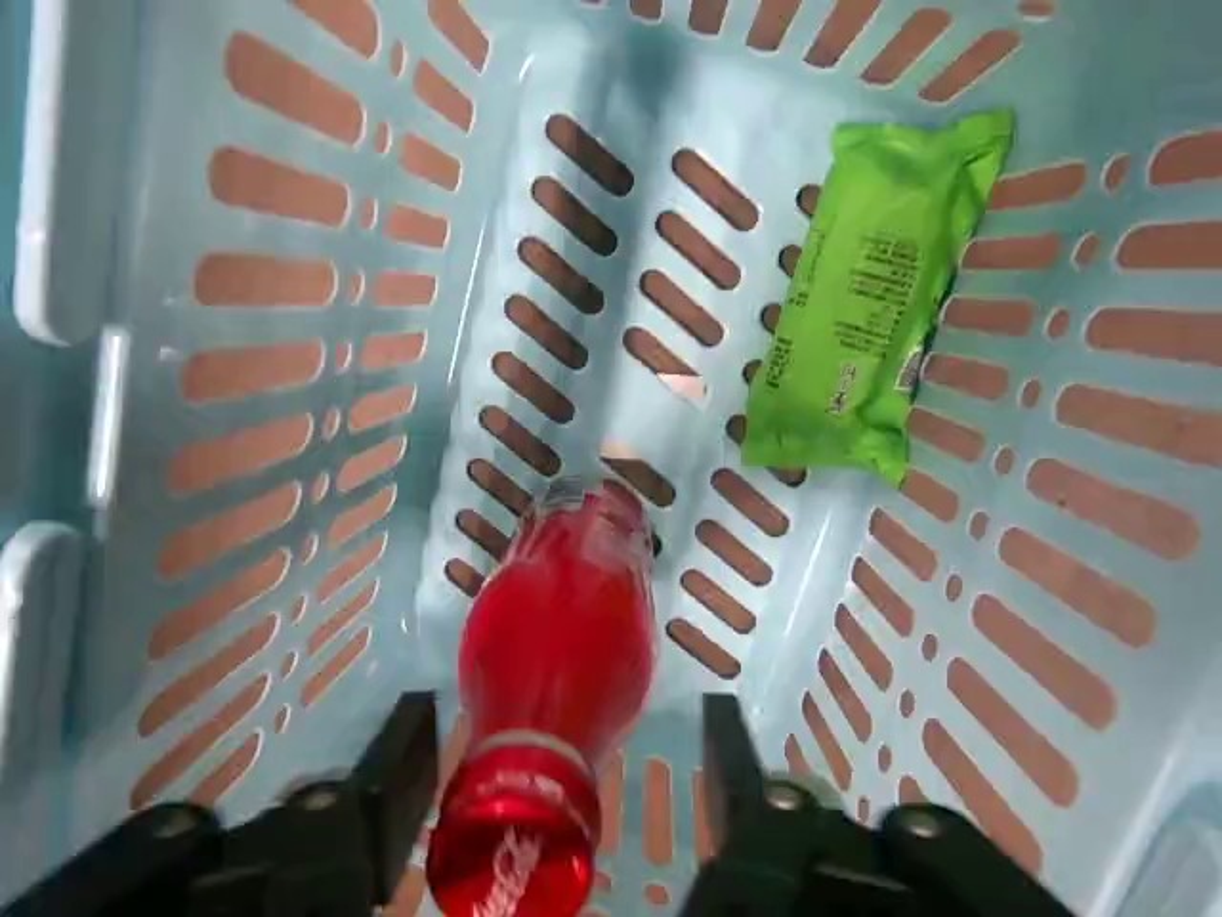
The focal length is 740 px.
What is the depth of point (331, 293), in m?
0.183
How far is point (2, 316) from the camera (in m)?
0.107
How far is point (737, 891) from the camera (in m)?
0.078
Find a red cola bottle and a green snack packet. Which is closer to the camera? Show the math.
Red cola bottle: pixel (556, 669), depth: about 15.4 cm
Green snack packet: pixel (869, 295), depth: about 22.9 cm
Depths: 15.4 < 22.9
Closer to the camera: red cola bottle
